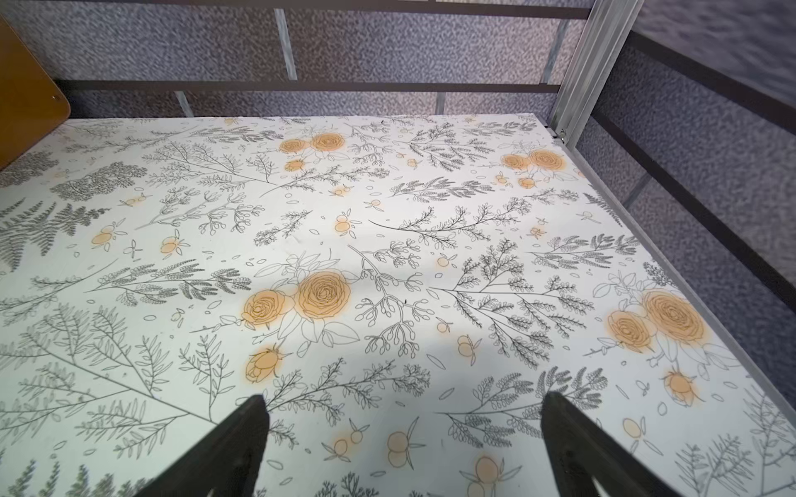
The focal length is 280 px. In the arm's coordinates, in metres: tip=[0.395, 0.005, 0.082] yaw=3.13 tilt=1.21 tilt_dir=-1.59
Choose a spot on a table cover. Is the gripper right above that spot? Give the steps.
Table cover: at (399, 275)
Where the gripper would land: (399, 451)
Error right in the image ≈ -0.001 m
Error up in the image ≈ 0.107 m
Image right, in the arm's axes = (cos(yaw), sin(yaw)) = (cos(3.13), sin(3.13)) = (-1.000, 0.012)
Image up, in the arm's axes = (-sin(yaw), cos(yaw)) = (-0.012, -1.000)
Move = error right * image right + error up * image up = -0.001 * (-1.000, 0.012) + 0.107 * (-0.012, -1.000) = (0.000, -0.107) m
Target = tip + move = (0.395, 0.005) + (0.000, -0.107) = (0.395, -0.102) m
Distance to move = sqrt(0.000^2 + (-0.107)^2) = 0.107 m
Lined up (within 0.02 m)? 0.107 >= 0.02, so no
